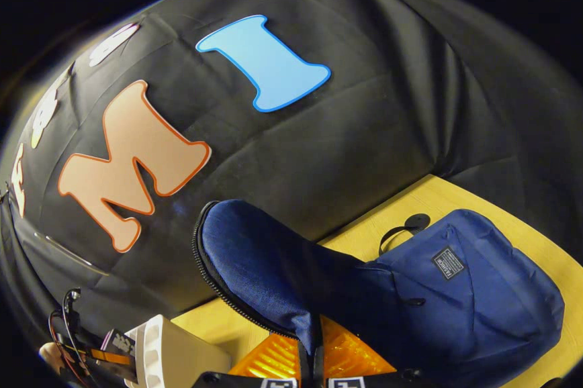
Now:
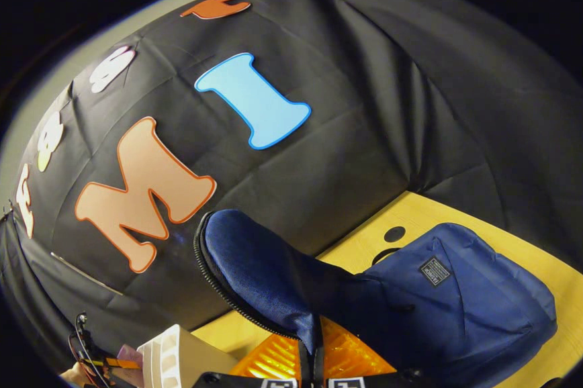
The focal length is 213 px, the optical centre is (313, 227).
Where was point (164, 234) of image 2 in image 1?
[149, 208]
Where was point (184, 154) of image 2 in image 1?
[176, 117]
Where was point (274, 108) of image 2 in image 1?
[287, 68]
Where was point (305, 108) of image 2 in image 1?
[324, 70]
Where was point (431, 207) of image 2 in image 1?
[454, 192]
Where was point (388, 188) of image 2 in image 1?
[411, 169]
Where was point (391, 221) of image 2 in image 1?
[409, 204]
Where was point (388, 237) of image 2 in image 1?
[408, 224]
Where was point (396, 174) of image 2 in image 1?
[422, 154]
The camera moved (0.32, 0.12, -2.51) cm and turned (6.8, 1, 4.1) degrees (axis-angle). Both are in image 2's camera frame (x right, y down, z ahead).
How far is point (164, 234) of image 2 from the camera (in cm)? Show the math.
Same point in image 1: (149, 208)
Lens distortion: too large to triangulate
Depth ≈ 13.8 cm
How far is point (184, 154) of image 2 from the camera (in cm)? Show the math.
Same point in image 1: (176, 117)
Lens distortion: too large to triangulate
Depth ≈ 12.5 cm
